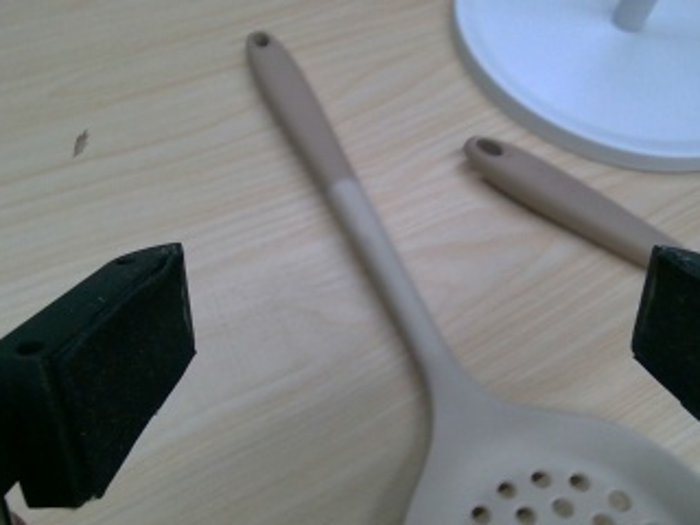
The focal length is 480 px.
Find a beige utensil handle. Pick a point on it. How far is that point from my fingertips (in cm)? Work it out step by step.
Where the fingertips would meet: at (422, 271), depth ≈ 11.2 cm
Beige utensil handle: at (521, 173), depth ≈ 22.5 cm
Ahead = object depth - fingertip depth = 22.5 - 11.2 = 11.3 cm
Right of the fingertips ≈ 5.7 cm
Down from the fingertips ≈ -4.4 cm
Total distance = √(ahead² + right² + down²) = √(11.3² + 5.7² + (-4.4)²) = 13.4 cm
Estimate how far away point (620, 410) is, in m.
0.19
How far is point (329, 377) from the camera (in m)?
0.19
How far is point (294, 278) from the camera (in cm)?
21.0
